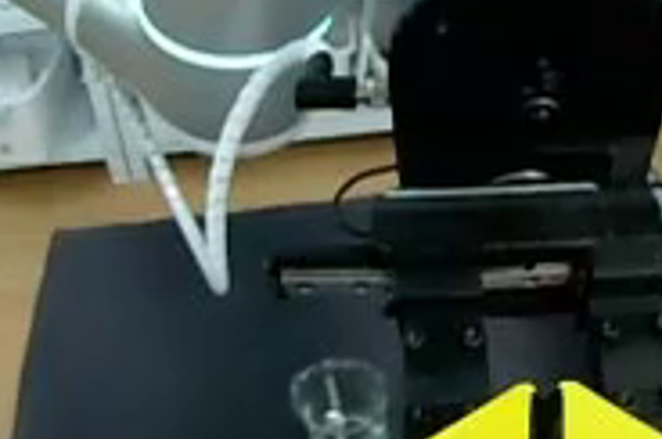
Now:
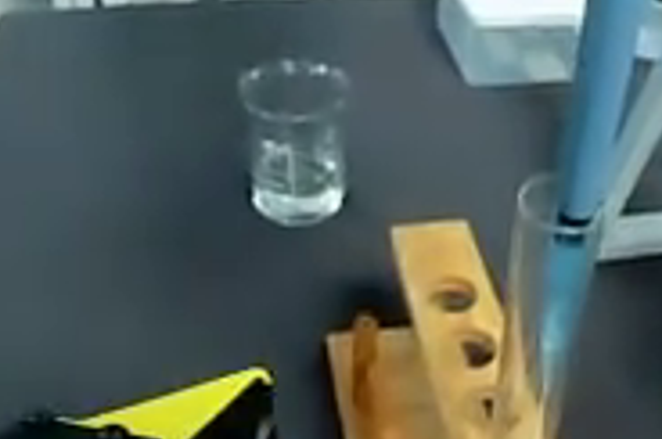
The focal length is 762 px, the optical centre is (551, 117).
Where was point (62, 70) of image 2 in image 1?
[123, 309]
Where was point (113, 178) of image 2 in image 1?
out of view
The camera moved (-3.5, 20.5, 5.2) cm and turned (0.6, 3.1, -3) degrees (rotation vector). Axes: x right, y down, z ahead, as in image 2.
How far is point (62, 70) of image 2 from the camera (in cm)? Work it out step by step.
In image 1: (123, 309)
Lens distortion: too large to triangulate
Depth by eye ≈ 54.5 cm
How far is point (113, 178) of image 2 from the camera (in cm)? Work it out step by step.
In image 1: out of view, so can't triangulate
Depth by eye ≈ 44.7 cm
